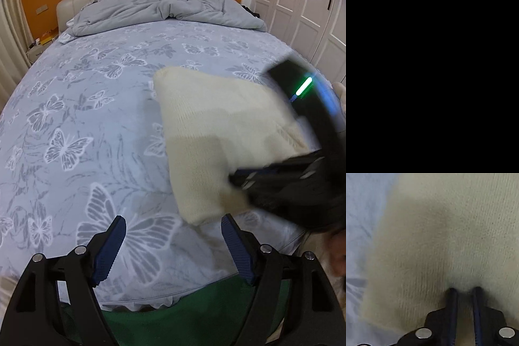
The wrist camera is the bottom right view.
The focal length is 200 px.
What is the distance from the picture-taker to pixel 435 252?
142 mm

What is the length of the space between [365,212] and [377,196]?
22mm

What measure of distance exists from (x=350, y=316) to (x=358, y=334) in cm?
2.3

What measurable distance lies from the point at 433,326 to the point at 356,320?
14.9 cm

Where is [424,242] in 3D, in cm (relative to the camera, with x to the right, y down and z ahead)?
(-0.6, -1.3, 14.5)

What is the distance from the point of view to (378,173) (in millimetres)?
228

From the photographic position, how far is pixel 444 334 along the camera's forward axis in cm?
8.3

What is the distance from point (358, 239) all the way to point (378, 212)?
39 millimetres

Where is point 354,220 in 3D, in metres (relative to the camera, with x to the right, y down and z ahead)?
(-0.097, -0.045, 0.227)

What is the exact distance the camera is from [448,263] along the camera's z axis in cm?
14.0

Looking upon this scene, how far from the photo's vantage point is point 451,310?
0.334ft

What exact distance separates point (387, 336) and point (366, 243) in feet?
0.338

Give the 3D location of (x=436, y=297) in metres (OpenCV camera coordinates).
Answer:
(0.002, 0.027, 0.140)

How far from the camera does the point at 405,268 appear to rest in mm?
147

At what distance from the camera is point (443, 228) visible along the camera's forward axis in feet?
0.468

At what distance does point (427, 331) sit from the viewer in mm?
82

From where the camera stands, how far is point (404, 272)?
0.148m
